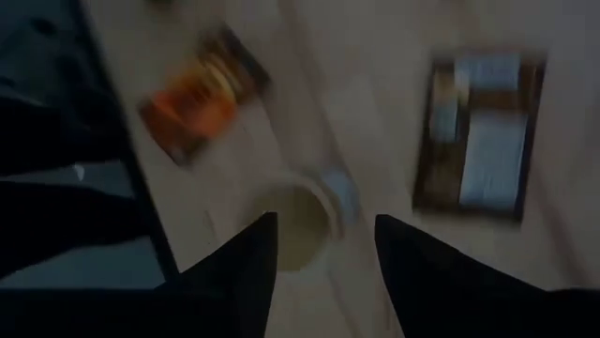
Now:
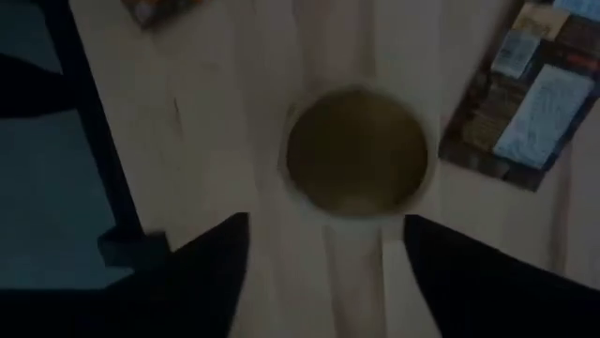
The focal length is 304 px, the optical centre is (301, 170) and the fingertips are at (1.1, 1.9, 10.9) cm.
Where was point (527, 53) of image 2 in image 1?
[451, 121]
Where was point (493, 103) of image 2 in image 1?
[441, 162]
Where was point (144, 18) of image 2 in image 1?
[179, 158]
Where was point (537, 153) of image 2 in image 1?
[504, 189]
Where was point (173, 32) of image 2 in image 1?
[200, 163]
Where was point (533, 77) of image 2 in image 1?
[466, 135]
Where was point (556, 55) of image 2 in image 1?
[477, 115]
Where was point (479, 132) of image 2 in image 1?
[440, 187]
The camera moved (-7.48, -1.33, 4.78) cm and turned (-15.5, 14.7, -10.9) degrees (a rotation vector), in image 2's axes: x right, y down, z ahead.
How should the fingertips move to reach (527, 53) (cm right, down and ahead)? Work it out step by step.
Match in image 1: (451, 121)
Lens distortion: small
Corrected for the turn = (451, 121) rotated by (15.5, -14.7, 10.9) degrees = (384, 62)
Shift in x = 384 − 527 = -143 px
Pixels from centre = 384 − 301 = 83 px
Depth = (focal length × move right − pixels from centre × move ahead) / shift = (304 × (-7.48) − 83 × 4.78) / (-143) = (-2273.92 − 396.74) / (-143) = -2670.66 / (-143) = 18.7 cm
Right of the camera ≈ 14.1 cm
Down from the camera ≈ -7.3 cm
Offset = (right, down, depth) − fingertips = (14.1, -7.3, 18.7) − (1.1, 1.9, 10.9) = (13.0, -9.2, 7.8) cm
Is that point where the fingertips would close? no
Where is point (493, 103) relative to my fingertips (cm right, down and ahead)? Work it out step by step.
Match in image 1: (441, 162)
Lens distortion: small
Corrected for the turn = (441, 162) rotated by (15.5, -14.7, 10.9) degrees = (364, 100)
Shift in x = 364 − 493 = -129 px
Pixels from centre = 364 − 301 = 63 px
Depth = (focal length × move right − pixels from centre × move ahead) / shift = (304 × (-7.48) − 63 × 4.78) / (-129) = (-2273.92 − 301.14) / (-129) = -2575.06 / (-129) = 20.0 cm
Right of the camera = (x − centre x) × depth / focal length = (493 − 301) × 20.0 / 304 = 12.6 cm
Down from the camera = (y − centre y) × depth / focal length = (103 − 170) × 20.0 / 304 = -4.4 cm
Offset = (right, down, depth) − fingertips = (12.6, -4.4, 20.0) − (1.1, 1.9, 10.9) = (11.5, -6.3, 9.1) cm
Is that point where the fingertips would close? no
